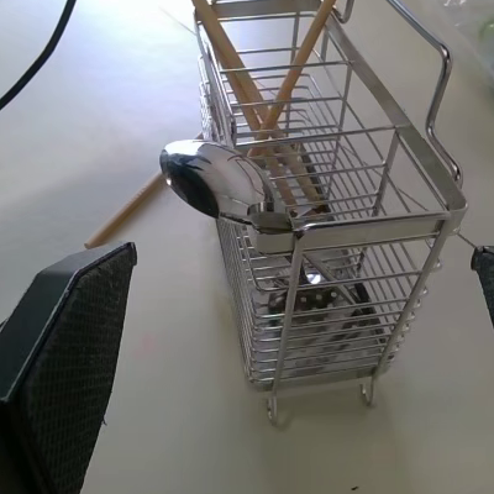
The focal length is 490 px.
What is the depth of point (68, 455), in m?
0.068
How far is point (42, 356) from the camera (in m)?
0.062
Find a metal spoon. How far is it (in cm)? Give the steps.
Pixel: (216, 180)
Edge pixels: (213, 216), (244, 155)
Apparent size = sqrt((244 - 213)^2 + (216 - 155)^2) = 68 px
Real size: about 2.5 cm
Depth = focal length * real size / apparent size = 490 * 2.5 / 68 = 18.0 cm
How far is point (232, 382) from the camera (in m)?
0.280
